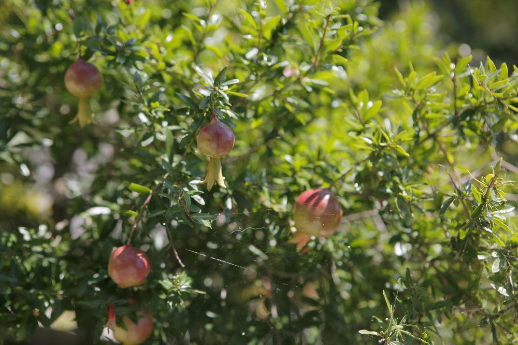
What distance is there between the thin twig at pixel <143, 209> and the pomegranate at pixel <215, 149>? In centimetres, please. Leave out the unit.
12.9
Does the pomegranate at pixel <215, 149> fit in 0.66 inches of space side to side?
no
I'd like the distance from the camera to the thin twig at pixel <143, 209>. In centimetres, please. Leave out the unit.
75.5
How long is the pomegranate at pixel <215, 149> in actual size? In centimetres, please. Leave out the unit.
7.2
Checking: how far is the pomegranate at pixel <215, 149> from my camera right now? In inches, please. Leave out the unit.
26.5
